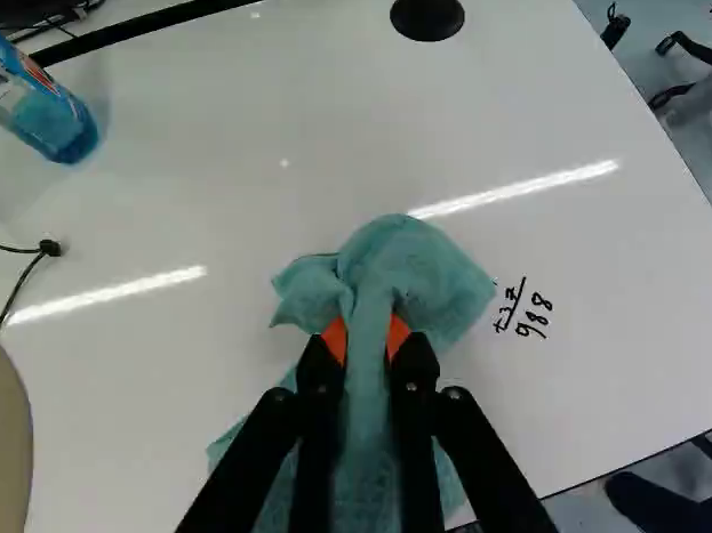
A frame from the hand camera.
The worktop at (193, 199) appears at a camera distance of 281 millimetres.
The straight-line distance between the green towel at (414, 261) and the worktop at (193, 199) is 249 millimetres.
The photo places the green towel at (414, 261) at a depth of 138 millimetres.
